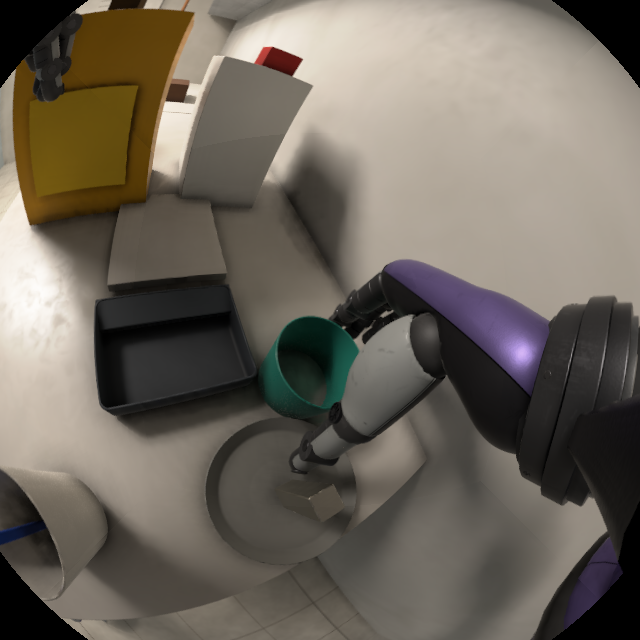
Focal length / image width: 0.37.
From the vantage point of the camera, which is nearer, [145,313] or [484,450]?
[145,313]

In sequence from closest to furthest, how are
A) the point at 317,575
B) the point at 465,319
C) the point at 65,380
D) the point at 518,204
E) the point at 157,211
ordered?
the point at 465,319, the point at 65,380, the point at 518,204, the point at 157,211, the point at 317,575

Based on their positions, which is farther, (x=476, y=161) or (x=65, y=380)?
(x=476, y=161)

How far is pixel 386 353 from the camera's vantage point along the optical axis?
12.7cm

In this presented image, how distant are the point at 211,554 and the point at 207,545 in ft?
0.040

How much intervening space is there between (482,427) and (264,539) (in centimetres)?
24.6

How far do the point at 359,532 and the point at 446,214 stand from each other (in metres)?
0.841

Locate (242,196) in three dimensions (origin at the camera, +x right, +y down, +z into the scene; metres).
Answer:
(-0.160, -0.255, 0.428)

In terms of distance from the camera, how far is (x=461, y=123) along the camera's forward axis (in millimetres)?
214

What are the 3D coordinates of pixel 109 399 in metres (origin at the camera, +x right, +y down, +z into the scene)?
(-0.225, 0.085, 0.174)

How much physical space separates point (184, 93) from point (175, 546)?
1620 mm

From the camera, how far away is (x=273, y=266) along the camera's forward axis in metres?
0.405

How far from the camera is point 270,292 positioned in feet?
1.218

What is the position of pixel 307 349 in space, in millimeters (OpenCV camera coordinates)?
(-18, 42, 334)

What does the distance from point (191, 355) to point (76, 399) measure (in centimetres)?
15.9

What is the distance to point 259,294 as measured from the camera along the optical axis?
1.175ft

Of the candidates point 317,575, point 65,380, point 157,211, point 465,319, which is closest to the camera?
point 465,319

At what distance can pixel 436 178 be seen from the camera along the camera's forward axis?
0.274 meters

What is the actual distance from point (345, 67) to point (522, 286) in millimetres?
589

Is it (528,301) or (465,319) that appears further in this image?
(528,301)

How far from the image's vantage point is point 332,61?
1.135 feet

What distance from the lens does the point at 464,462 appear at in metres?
0.287

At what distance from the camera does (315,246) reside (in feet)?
1.642
